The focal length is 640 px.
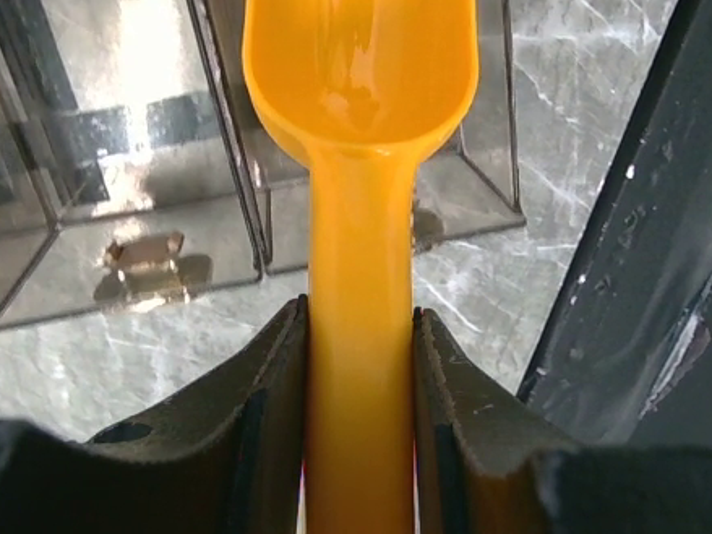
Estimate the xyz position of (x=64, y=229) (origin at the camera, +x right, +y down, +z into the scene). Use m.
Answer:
(-0.109, -0.014, 0.244)

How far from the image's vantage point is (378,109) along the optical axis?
13.9 cm

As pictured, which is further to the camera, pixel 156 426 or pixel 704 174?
pixel 704 174

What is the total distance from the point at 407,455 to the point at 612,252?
7.26 inches

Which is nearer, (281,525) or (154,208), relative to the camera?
(281,525)

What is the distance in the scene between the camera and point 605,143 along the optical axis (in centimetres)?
25.1

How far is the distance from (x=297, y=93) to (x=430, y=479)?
85 millimetres

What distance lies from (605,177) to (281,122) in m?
0.172

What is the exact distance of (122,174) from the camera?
23.6 centimetres

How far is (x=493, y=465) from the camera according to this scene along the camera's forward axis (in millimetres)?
61

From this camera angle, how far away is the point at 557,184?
25.8 cm

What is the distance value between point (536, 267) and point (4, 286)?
0.217 m

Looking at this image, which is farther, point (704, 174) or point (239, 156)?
point (704, 174)

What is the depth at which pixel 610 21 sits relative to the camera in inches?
8.96

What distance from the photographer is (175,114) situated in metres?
0.227

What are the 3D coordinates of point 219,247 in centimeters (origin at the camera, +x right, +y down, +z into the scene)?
(-5.4, -0.8, 25.4)

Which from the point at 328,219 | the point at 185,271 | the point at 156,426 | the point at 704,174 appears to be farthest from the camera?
the point at 704,174

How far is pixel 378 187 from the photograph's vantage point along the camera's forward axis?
0.132 meters

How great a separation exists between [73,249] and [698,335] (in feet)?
0.923

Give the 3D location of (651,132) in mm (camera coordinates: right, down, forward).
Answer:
(120, -55, 250)

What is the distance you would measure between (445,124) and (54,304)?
7.51 inches

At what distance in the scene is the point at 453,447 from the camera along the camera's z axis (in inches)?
2.98

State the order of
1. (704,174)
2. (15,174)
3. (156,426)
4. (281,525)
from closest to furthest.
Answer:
(156,426), (281,525), (15,174), (704,174)
